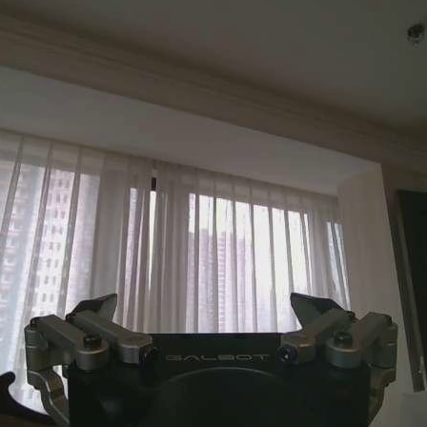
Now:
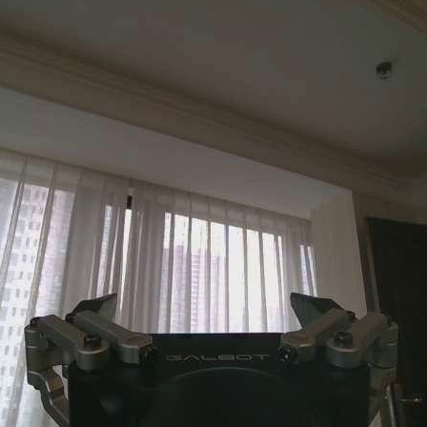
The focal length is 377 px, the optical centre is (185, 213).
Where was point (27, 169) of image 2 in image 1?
[52, 154]
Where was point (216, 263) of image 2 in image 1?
[242, 245]
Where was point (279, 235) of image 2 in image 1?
[305, 213]
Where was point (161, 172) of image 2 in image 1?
[183, 155]
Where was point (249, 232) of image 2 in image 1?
[274, 210]
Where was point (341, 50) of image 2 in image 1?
[368, 15]
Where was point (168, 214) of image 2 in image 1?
[192, 195]
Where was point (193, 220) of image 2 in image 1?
[218, 200]
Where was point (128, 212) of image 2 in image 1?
[152, 194]
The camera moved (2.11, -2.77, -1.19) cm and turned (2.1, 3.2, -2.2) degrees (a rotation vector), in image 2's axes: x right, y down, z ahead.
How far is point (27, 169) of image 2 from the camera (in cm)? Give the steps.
Same point in image 1: (52, 154)
Lens distortion: small
Without the rotation = (52, 154) rotated by (-2.1, -3.2, 2.2) degrees = (31, 161)
Disparity in y = 161 − 169 = -8 px, too small to triangulate
Depth ≈ 250.5 cm
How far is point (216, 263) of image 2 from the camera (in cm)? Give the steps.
Same point in image 1: (242, 245)
Lens distortion: small
Without the rotation = (242, 245) rotated by (-2.1, -3.2, 2.2) degrees = (219, 260)
Disparity in x = 219 − 216 = 3 px, too small to triangulate
Depth ≈ 297.9 cm
